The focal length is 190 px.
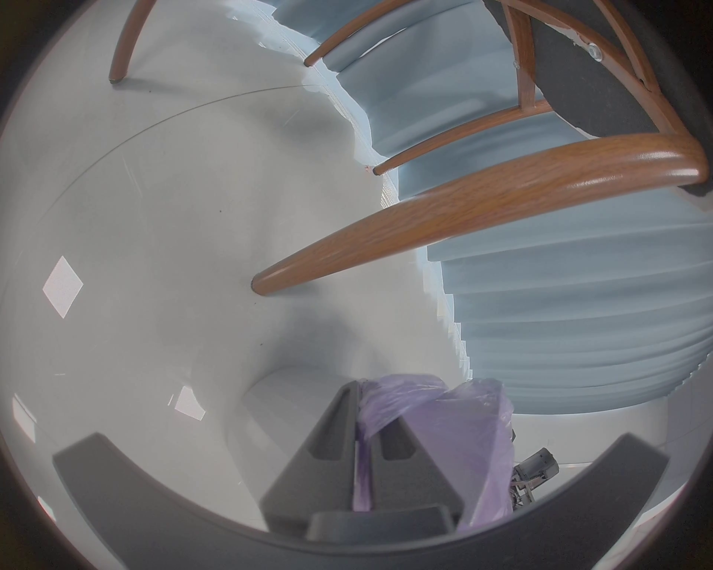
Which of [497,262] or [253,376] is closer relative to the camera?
[253,376]

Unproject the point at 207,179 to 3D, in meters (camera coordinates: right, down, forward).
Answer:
(-0.182, -0.130, 0.177)

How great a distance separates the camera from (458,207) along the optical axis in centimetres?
7.6

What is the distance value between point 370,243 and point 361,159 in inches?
17.12

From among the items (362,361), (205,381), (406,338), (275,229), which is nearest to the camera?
(205,381)

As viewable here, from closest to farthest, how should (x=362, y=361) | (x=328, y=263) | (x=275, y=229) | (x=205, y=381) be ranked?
1. (x=328, y=263)
2. (x=205, y=381)
3. (x=275, y=229)
4. (x=362, y=361)

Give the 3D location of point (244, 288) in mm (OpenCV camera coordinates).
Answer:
(-136, 2, 212)

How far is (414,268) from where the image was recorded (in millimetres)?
594

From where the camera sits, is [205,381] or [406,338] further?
[406,338]

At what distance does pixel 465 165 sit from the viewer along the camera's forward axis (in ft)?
1.24

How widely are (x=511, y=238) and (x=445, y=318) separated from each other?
0.47 m

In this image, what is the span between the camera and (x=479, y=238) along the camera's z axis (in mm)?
491

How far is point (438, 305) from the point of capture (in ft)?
2.45

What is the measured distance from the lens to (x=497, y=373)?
109.2cm

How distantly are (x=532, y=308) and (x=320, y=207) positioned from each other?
32.54 inches

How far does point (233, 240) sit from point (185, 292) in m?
0.08

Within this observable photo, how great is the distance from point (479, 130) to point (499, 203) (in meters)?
0.41

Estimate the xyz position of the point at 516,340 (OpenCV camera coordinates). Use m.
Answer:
(0.760, 0.258, 0.742)

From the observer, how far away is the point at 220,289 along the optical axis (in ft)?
0.62

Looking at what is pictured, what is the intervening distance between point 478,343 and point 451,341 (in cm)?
22.3

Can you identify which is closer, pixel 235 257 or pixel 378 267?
pixel 235 257

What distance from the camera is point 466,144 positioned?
380 millimetres

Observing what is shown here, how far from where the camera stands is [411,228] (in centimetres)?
9.2
